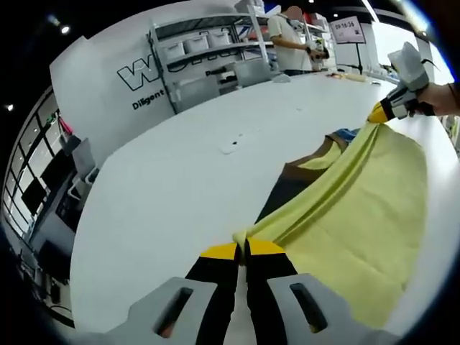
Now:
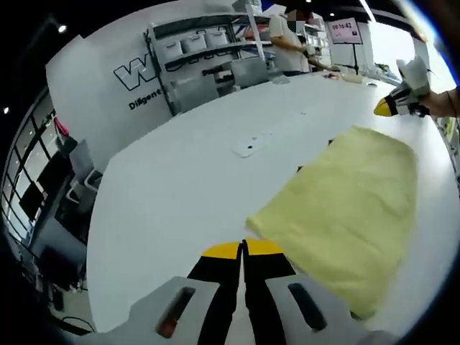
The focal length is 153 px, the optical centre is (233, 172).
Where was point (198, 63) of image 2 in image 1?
[201, 64]
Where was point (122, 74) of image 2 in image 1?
[126, 75]
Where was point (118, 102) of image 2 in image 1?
[122, 102]
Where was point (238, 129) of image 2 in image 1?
[230, 126]
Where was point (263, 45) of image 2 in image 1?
[266, 46]
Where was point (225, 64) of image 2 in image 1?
[228, 65]
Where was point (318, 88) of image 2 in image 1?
[319, 86]
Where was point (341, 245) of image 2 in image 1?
[330, 260]
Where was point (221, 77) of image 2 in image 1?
[224, 78]
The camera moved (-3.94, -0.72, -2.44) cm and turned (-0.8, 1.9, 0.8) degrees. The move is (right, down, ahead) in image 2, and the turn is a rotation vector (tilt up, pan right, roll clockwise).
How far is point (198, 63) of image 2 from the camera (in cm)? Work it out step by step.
Match in image 1: (201, 64)
Lens distortion: too large to triangulate
Depth: about 204.0 cm
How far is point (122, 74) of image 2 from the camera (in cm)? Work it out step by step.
Match in image 1: (126, 75)
Lens distortion: too large to triangulate
Depth: about 144.0 cm
